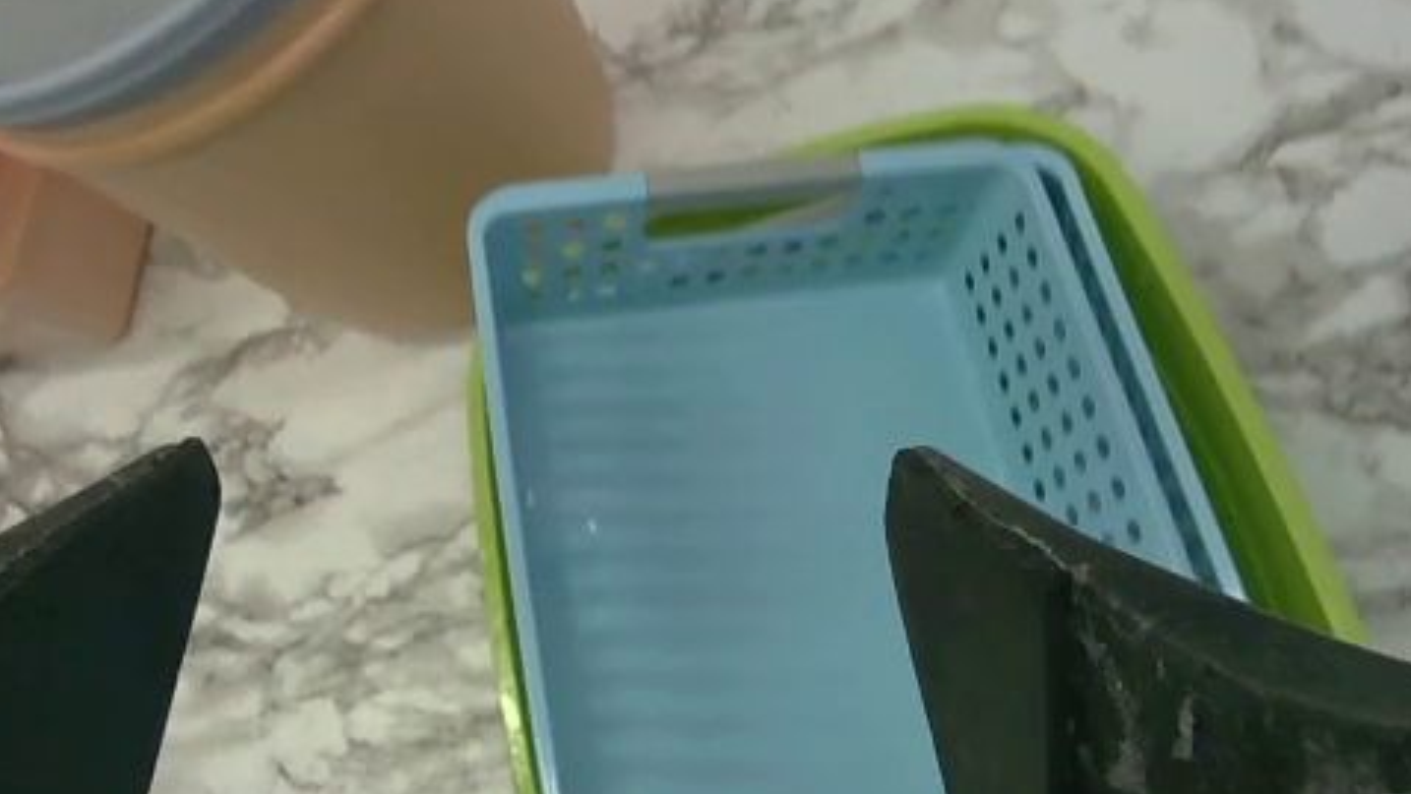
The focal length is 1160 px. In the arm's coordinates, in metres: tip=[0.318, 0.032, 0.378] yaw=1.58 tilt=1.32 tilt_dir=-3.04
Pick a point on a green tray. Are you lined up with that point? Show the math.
Green tray: pixel (1291, 577)
Spot straight below the gripper: (882, 712)
Offset right in the picture ≈ 0.136 m
Offset up in the picture ≈ 0.032 m
Picture right, in the arm's axes = (cos(yaw), sin(yaw)) = (cos(1.58), sin(1.58)) = (-0.009, 1.000)
Picture up, in the arm's axes = (-sin(yaw), cos(yaw)) = (-1.000, -0.009)
Move = offset right × picture right + offset up × picture up = 0.136 × (-0.009, 1.000) + 0.032 × (-1.000, -0.009) = (-0.033, 0.136) m
New position = tip + move = (0.318, 0.032) + (-0.033, 0.136) = (0.285, 0.168) m
Distance to move = √((-0.033)² + 0.136²) = 0.140 m
Lined up (within 0.02 m)? 0.140 ≥ 0.02, so no
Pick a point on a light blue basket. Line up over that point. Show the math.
Light blue basket: pixel (718, 349)
Spot straight below the gripper: (882, 712)
Offset right in the picture ≈ -0.047 m
Offset up in the picture ≈ 0.141 m
Picture right, in the arm's axes = (cos(yaw), sin(yaw)) = (cos(1.58), sin(1.58)) = (-0.009, 1.000)
Picture up, in the arm's axes = (-sin(yaw), cos(yaw)) = (-1.000, -0.009)
Move = offset right × picture right + offset up × picture up = -0.047 × (-0.009, 1.000) + 0.141 × (-1.000, -0.009) = (-0.141, -0.048) m
New position = tip + move = (0.318, 0.032) + (-0.141, -0.048) = (0.177, -0.016) m
Distance to move = √((-0.141)² + (-0.048)²) = 0.149 m
Already lined up (within 0.02 m)? 0.149 ≥ 0.02, so no
